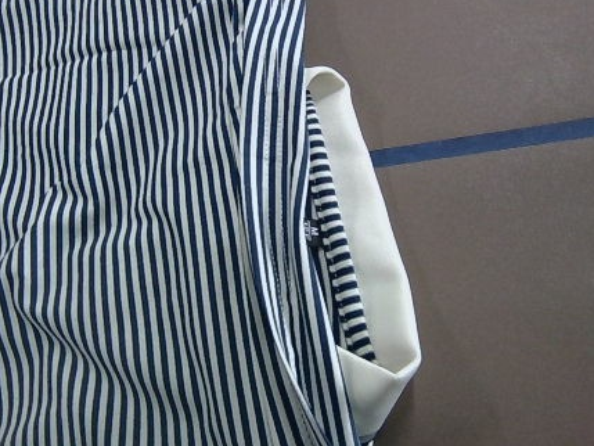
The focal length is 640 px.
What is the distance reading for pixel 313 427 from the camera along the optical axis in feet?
0.81

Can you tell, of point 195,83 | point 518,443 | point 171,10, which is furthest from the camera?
point 171,10

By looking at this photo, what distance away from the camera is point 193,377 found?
285 mm

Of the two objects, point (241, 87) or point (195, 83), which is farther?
point (195, 83)

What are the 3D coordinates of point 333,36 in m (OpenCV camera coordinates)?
(0.020, -0.103, 0.356)

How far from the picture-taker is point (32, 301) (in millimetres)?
312

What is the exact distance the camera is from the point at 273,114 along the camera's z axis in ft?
1.02

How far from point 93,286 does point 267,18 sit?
0.17 m

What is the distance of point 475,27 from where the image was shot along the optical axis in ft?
1.10

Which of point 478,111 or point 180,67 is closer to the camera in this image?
point 478,111

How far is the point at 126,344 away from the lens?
0.29 metres

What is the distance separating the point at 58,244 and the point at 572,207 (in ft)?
0.81

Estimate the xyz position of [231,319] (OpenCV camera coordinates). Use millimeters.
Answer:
(-29, 43, 288)

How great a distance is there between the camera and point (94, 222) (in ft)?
1.10

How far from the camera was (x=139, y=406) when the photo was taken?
0.953 feet

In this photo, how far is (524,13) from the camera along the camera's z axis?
0.33m

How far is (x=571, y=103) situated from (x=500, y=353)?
0.12 m

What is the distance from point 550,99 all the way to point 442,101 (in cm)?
5.0

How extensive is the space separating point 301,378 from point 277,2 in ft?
0.68

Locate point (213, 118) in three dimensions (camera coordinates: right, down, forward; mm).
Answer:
(-45, -56, 343)

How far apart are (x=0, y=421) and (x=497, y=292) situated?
23.8 centimetres

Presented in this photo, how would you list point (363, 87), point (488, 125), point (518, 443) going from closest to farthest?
point (518, 443) < point (488, 125) < point (363, 87)
